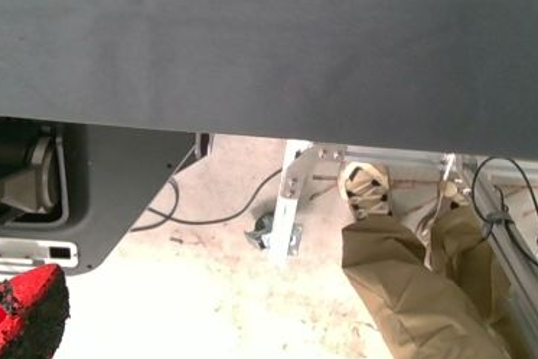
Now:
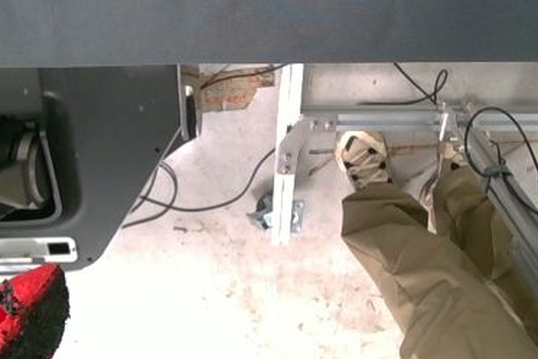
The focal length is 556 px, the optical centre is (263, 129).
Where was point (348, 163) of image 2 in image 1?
[350, 192]
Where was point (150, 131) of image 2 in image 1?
[164, 146]
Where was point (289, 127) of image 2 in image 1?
[297, 153]
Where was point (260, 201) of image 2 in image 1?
[259, 220]
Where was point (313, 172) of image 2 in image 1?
[314, 197]
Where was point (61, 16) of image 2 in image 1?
[162, 86]
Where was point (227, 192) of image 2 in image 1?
[227, 208]
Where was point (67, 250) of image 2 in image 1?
[68, 255]
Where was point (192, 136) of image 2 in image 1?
[204, 154]
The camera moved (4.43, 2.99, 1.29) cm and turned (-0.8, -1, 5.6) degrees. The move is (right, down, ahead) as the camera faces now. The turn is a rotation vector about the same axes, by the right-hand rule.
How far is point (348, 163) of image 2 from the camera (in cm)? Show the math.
Same point in image 1: (350, 192)
Lens distortion: small
With the camera's turn undone = (350, 192) rotated by (0.8, 1, -5.6) degrees = (365, 175)
Shift in x = 365 - 348 = 17 px
Pixels from centre = 365 - 263 = 102 px
Depth = (focal length * move right - pixels from centre * move ahead) / shift = (556 * 4.43 - 102 * 1.29) / 17 = (2463.08 - 131.58) / 17 = 2331.5 / 17 = 137.1 cm
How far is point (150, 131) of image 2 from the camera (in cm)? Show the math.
Same point in image 1: (164, 146)
Lens distortion: small
With the camera's turn undone = (164, 146) rotated by (0.8, 1, -5.6) degrees = (176, 147)
Shift in x = 176 - 150 = 26 px
Pixels from centre = 176 - 263 = -87 px
Depth = (focal length * move right - pixels from centre * move ahead) / shift = (556 * 4.43 - (-87) * 1.29) / 26 = (2463.08 - (-112.23)) / 26 = 2575.31 / 26 = 99.1 cm
